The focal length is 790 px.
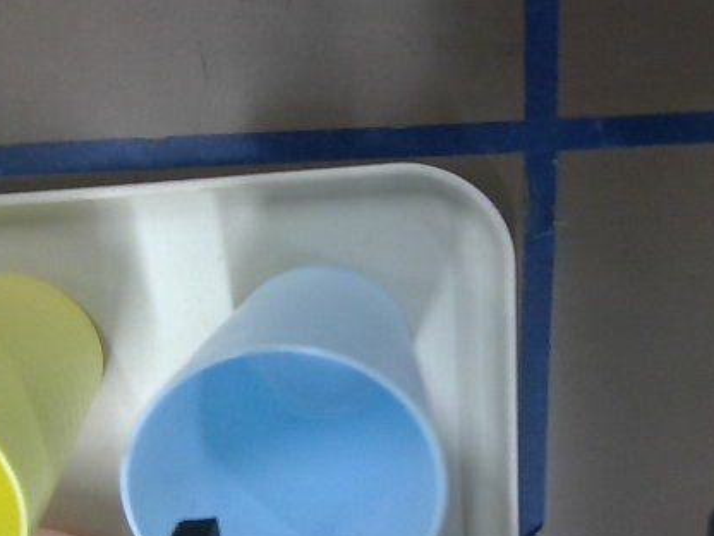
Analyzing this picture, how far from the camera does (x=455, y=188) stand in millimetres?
262

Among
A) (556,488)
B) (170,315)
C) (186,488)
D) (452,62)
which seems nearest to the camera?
(186,488)

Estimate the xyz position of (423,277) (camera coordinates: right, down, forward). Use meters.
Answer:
(0.023, 0.003, 0.275)

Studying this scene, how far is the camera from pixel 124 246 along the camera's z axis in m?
0.277

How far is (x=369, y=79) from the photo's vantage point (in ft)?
0.846

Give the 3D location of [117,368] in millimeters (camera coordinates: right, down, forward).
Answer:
(-86, 36, 291)

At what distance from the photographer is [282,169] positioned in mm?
267

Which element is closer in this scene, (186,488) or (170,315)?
(186,488)

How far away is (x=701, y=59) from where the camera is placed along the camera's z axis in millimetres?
249

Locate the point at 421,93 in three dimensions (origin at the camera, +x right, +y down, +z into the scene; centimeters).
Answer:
(2.1, -5.7, 25.8)

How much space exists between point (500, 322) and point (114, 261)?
0.136 m

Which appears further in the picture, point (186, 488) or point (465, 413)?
point (465, 413)

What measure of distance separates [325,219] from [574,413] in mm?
120

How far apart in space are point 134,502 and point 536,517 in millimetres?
176

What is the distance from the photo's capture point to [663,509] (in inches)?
12.36

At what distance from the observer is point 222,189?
0.267 m

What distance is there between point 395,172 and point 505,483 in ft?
0.416

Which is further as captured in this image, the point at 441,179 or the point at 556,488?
the point at 556,488

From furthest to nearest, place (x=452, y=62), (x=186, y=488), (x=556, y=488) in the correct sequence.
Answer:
(x=556, y=488) > (x=452, y=62) > (x=186, y=488)

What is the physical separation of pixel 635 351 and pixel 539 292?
45 millimetres

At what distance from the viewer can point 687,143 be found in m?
0.258

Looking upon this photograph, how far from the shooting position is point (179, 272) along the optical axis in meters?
0.279

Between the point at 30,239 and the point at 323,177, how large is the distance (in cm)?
10.5
